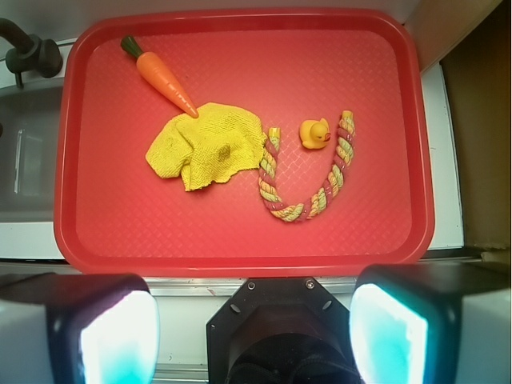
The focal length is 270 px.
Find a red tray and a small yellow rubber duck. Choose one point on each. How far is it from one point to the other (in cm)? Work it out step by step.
Red tray: at (241, 239), depth ≈ 28.0 cm
Small yellow rubber duck: at (314, 132), depth ≈ 27.3 cm
Difference across the image ≈ 13.6 cm
Depth difference = 28.0 - 27.3 = 0.7 cm
Distance = sqrt(difference across the image^2 + depth difference^2) = sqrt(13.6^2 + 0.7^2) = 13.6 cm
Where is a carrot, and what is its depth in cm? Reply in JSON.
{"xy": [164, 81], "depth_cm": 28.5}
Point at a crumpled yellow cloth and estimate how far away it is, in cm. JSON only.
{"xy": [207, 147], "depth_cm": 27.0}
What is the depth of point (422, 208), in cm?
26.8
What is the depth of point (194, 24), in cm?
30.0
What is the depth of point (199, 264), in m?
0.273
